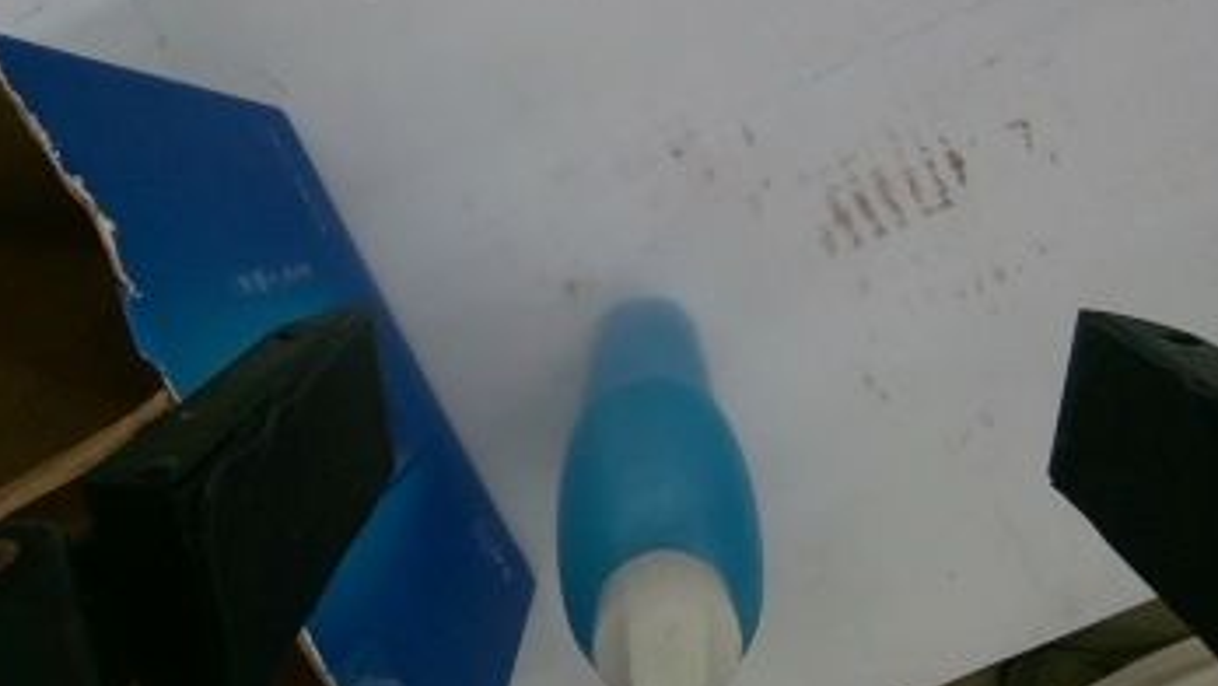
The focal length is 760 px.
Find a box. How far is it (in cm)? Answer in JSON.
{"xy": [127, 236], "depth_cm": 18.8}
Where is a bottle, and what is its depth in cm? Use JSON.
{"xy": [656, 512], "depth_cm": 18.2}
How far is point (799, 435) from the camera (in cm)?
35.8
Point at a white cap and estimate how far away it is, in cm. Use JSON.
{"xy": [666, 635], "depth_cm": 16.0}
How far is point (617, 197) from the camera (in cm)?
33.9
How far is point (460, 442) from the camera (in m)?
0.349
